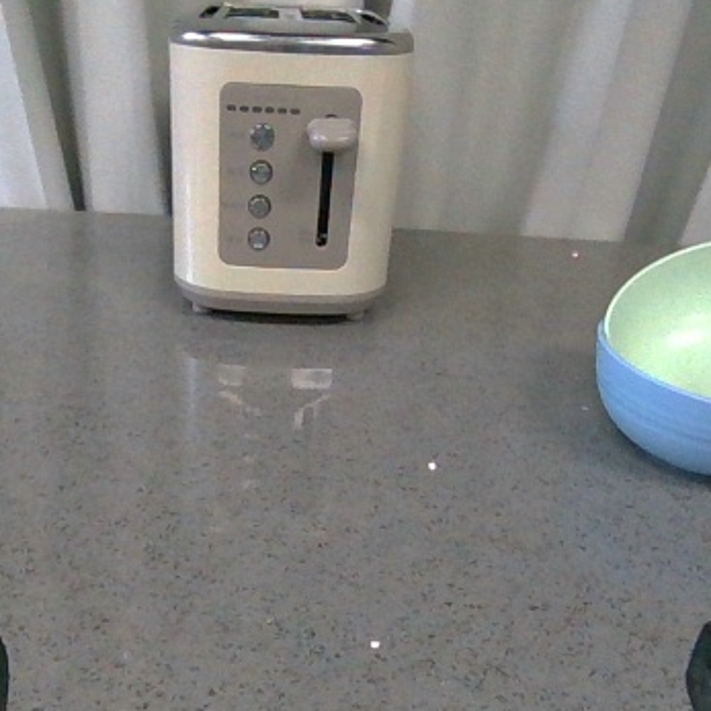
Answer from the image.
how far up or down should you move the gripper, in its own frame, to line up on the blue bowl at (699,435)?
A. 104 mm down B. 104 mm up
A.
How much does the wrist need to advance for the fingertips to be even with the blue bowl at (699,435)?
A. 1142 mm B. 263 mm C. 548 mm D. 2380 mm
B.
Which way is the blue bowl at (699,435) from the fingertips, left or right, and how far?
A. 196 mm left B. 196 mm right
B.
